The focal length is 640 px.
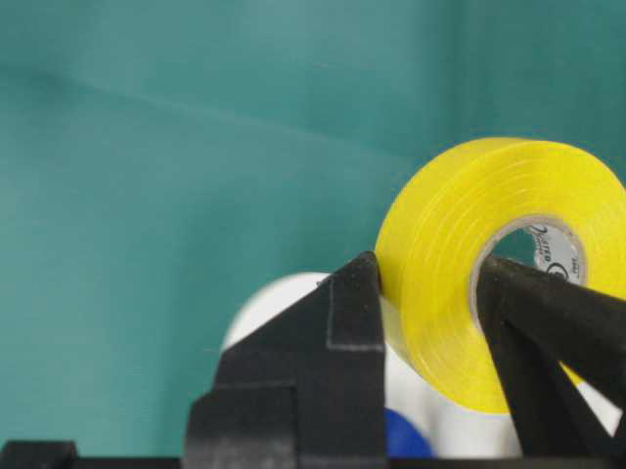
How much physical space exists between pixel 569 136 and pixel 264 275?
19.4 cm

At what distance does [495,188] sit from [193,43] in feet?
0.522

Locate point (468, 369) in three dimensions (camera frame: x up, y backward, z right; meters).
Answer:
(-0.031, -0.157, 0.039)

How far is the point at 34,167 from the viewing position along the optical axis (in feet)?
0.752

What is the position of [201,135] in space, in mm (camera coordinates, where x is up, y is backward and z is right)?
(44, -257, -43)

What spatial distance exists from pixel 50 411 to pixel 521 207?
172 mm

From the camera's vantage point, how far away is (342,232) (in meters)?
0.278

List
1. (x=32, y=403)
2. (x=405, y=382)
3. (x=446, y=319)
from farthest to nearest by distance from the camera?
(x=405, y=382) → (x=32, y=403) → (x=446, y=319)

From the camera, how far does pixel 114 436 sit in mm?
230

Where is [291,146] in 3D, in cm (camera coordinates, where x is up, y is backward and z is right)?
(4.2, -27.3, -0.7)

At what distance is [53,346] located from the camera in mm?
225

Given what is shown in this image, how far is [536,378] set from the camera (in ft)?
0.446

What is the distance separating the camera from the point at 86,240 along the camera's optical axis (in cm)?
23.4

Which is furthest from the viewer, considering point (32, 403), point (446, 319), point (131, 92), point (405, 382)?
point (405, 382)

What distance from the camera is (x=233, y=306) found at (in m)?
0.254

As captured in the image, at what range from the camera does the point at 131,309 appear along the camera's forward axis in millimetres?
238

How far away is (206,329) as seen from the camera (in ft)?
0.815

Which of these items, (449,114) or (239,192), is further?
(449,114)

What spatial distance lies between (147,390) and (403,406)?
0.113 metres

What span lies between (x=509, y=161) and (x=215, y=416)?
10.3 centimetres

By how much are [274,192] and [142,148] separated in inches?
2.22

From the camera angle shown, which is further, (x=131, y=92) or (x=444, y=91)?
(x=444, y=91)

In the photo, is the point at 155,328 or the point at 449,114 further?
the point at 449,114
